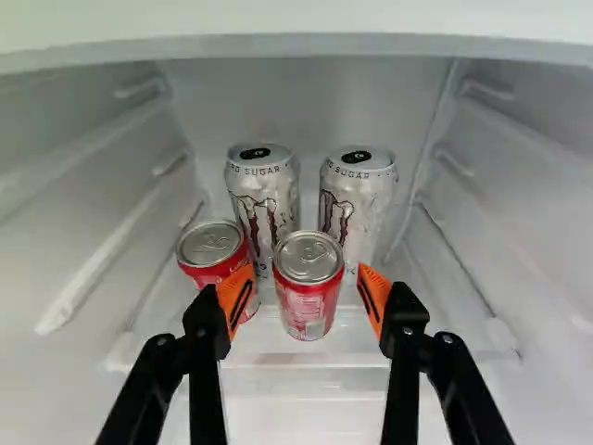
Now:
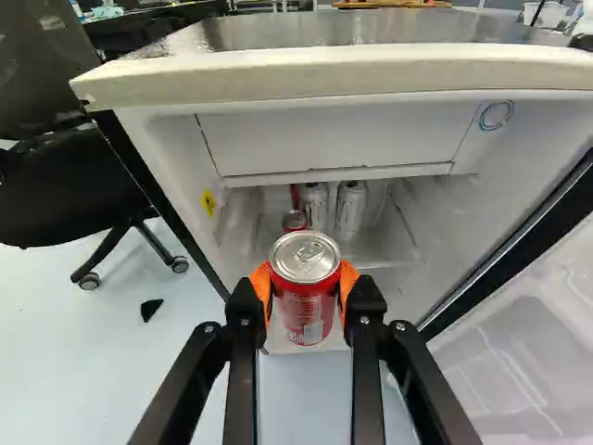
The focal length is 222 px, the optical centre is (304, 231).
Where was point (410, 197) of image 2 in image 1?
[477, 206]
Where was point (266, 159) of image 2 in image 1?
out of view
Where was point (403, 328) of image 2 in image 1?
on the gripper
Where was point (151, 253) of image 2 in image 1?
hidden
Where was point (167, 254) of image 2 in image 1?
hidden
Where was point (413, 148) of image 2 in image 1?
out of view
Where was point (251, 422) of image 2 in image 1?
on the gripper
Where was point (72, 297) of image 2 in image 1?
out of view
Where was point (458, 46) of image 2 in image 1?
out of view
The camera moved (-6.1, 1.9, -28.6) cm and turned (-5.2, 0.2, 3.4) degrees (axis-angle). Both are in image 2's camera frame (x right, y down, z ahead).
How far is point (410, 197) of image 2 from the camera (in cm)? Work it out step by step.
Match in image 1: (477, 206)
Lens distortion: small
Without the rotation = (477, 206) rotated by (5.2, -0.2, -3.4) degrees = (476, 175)
Disparity in x = 476 - 410 = 66 px
Pixels from centre = 476 - 304 = 172 px
Depth = (focal length × move right - pixels from centre × move ahead) / disparity = (222 × (-6.1) - 172 × (-28.6)) / 66 = (-1354.2 - (-4919.2)) / 66 = 3565 / 66 = 54.0 cm
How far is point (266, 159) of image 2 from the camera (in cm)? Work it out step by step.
Match in image 1: out of view, so can't triangulate
Depth by eye ≈ 28.2 cm
